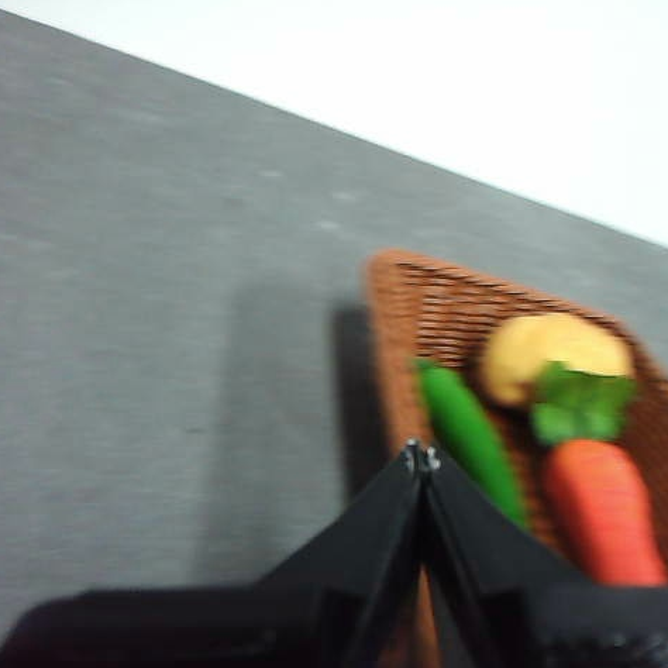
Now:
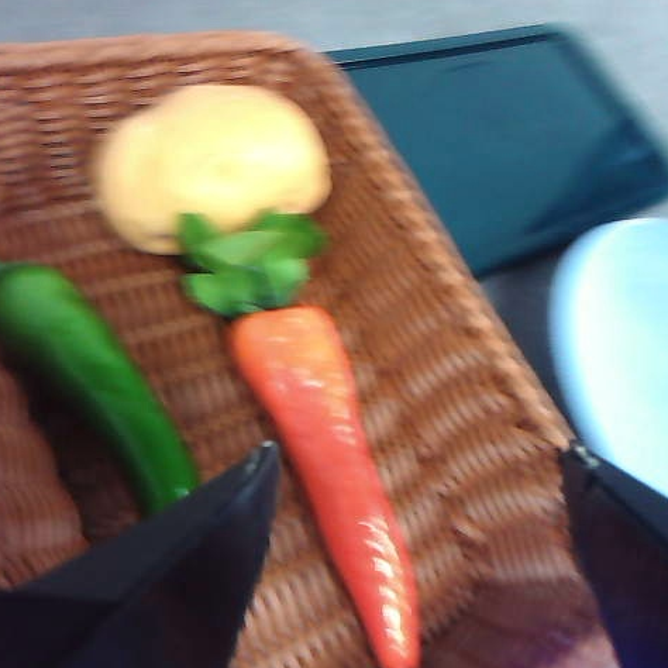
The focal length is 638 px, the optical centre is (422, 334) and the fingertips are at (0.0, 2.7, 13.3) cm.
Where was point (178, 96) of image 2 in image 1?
[551, 315]
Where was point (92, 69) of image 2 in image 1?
[499, 294]
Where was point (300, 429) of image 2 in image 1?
[600, 520]
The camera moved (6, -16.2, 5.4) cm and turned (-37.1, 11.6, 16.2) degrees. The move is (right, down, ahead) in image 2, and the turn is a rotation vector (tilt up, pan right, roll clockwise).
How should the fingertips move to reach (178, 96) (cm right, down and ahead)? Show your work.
In image 1: (551, 315)
Lens distortion: small
With the camera's turn undone = (551, 315) rotated by (37.1, -11.6, -16.2) degrees = (351, -198)
Disparity in y = -198 - 96 = -294 px
Pixels from centre = -198 - 334 = -532 px
Depth = (focal length * move down - pixels from centre * move ahead) / disparity = (638 * (-16.2) - (-532) * 5.4) / (-294) = (-10335.6 - (-2872.8)) / (-294) = -7462.8 / (-294) = 25.4 cm
Right of the camera = (x - centre x) * depth / focal length = (178 - 422) * 25.4 / 638 = -9.7 cm
Down from the camera = (y - centre y) * depth / focal length = (96 - 334) * 25.4 / 638 = -9.5 cm
From the fingertips = (right, down, depth) - fingertips = (-9.7, -9.5, 25.4) - (0.0, 2.7, 13.3) = (-9.7, -12.2, 12.1) cm
Between the fingers? no
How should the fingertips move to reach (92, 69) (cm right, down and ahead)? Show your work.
In image 1: (499, 294)
Lens distortion: small
With the camera's turn undone = (499, 294) rotated by (37.1, -11.6, -16.2) degrees = (277, -217)
Disparity in y = -217 - 69 = -286 px
Pixels from centre = -217 - 334 = -551 px
Depth = (focal length * move down - pixels from centre * move ahead) / disparity = (638 * (-16.2) - (-551) * 5.4) / (-286) = (-10335.6 - (-2975.4)) / (-286) = -7360.2 / (-286) = 25.7 cm
Right of the camera = (x - centre x) * depth / focal length = (92 - 422) * 25.7 / 638 = -13.3 cm
Down from the camera = (y - centre y) * depth / focal length = (69 - 334) * 25.7 / 638 = -10.7 cm
From the fingertips = (right, down, depth) - fingertips = (-13.3, -10.7, 25.7) - (0.0, 2.7, 13.3) = (-13.3, -13.4, 12.4) cm
Between the fingers? no
